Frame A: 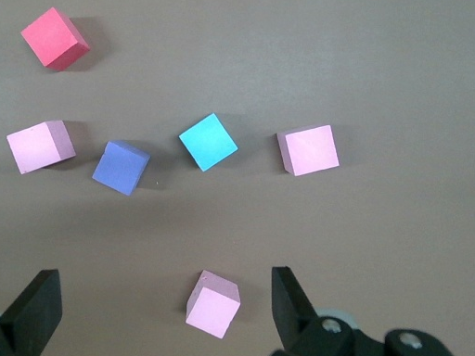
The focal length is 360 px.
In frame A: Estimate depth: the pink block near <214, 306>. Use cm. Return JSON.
{"value_cm": 51.2}
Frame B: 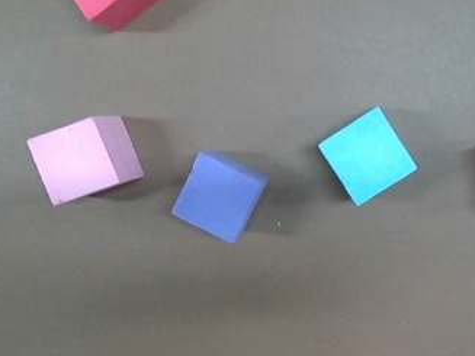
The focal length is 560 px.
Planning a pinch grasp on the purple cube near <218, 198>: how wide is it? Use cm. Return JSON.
{"value_cm": 6.0}
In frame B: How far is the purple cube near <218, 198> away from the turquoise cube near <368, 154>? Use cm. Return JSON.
{"value_cm": 12.9}
